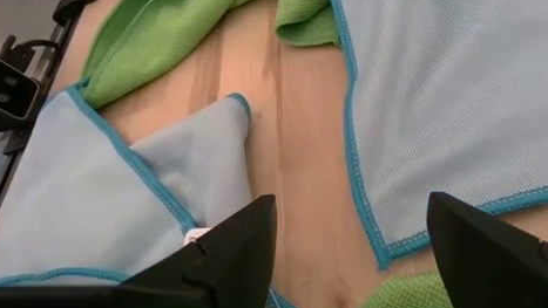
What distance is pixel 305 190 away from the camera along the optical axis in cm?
19.9

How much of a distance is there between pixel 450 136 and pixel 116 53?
0.840 ft

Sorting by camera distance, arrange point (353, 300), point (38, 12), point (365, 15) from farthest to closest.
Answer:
point (38, 12)
point (365, 15)
point (353, 300)

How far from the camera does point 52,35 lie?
16.83 inches

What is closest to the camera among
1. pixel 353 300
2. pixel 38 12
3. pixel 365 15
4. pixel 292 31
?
pixel 353 300

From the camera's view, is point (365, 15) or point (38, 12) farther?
point (38, 12)

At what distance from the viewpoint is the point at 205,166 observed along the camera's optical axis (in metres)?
0.215

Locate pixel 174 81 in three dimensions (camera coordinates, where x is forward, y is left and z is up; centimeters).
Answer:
(29.4, 7.4, 5.5)

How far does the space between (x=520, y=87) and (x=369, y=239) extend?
0.106m

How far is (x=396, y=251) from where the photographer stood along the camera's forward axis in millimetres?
163

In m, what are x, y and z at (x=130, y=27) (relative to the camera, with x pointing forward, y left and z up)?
(0.314, 0.113, 0.101)

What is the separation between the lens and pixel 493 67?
185 mm

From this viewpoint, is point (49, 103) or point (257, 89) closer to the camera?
point (257, 89)

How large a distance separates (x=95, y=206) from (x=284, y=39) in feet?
0.525

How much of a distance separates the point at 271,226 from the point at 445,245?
0.043 m

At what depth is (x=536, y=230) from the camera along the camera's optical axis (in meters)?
0.143

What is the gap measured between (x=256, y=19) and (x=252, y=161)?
4.89 inches

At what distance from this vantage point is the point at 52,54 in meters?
0.393

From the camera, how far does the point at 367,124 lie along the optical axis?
0.660 ft

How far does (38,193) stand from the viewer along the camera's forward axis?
0.910 ft

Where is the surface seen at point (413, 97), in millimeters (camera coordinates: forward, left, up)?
(197, -75, 30)

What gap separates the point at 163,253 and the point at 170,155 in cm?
5.9

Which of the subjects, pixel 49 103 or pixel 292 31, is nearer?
pixel 292 31
